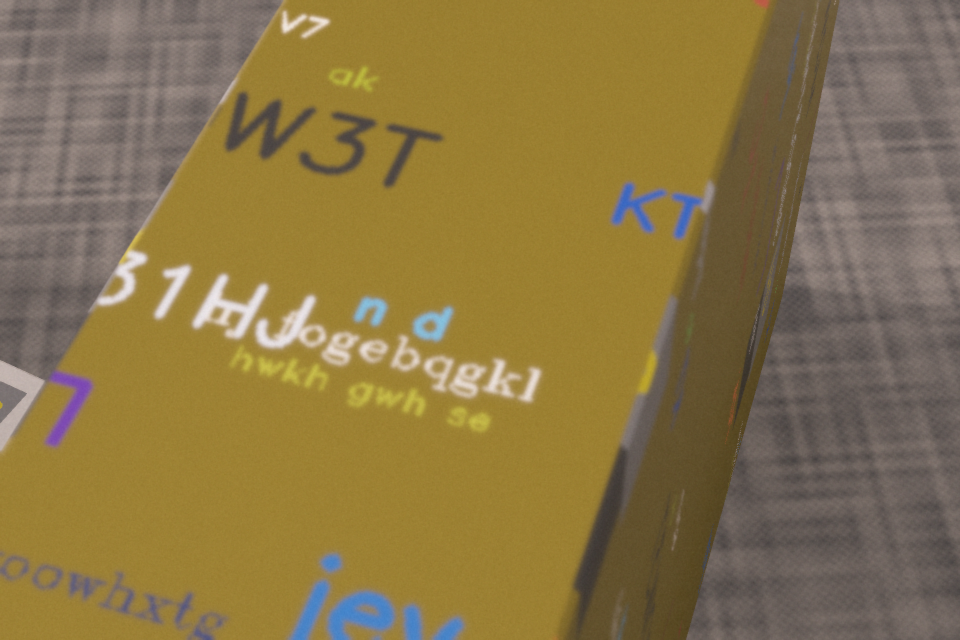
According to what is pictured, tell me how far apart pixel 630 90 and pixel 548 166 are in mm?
16

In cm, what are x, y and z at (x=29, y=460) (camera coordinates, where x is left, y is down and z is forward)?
(4.4, 1.4, 17.1)

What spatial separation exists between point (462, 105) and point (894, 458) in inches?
9.31

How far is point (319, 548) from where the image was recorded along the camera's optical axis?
0.16 m

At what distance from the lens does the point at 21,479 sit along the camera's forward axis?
170 mm

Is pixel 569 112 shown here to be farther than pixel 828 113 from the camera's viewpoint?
No

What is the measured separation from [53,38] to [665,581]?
312mm

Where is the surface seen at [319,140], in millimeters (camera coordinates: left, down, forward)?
(19, -21, 201)

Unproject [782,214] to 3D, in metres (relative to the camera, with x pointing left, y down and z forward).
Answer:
(-0.061, -0.021, 0.352)

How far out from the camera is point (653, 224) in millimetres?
192

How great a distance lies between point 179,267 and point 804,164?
23.2cm

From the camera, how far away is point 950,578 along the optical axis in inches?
15.34

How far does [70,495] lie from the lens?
0.552ft

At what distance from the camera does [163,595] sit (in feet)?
0.53

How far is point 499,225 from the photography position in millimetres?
192

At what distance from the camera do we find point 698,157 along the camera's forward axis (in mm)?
199

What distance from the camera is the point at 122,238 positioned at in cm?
45.9

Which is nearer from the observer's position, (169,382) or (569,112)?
(169,382)

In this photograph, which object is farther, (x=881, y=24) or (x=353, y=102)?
(x=881, y=24)

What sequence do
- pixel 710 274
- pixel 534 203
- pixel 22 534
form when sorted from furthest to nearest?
pixel 710 274 → pixel 534 203 → pixel 22 534

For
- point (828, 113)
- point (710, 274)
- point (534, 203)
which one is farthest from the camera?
point (828, 113)

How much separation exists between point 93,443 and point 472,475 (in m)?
0.04

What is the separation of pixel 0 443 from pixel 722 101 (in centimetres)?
22.5
